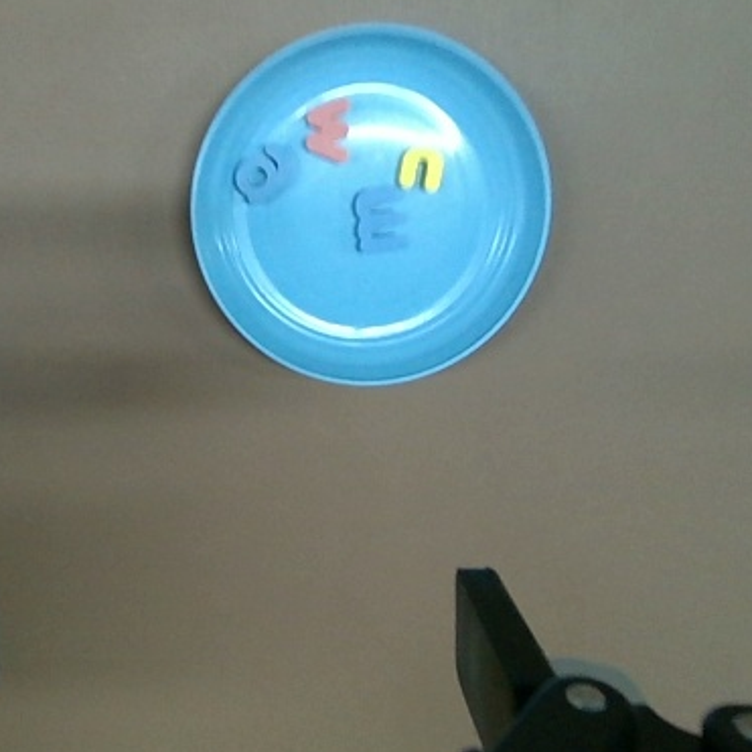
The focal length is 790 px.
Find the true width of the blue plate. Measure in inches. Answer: 7.7 in
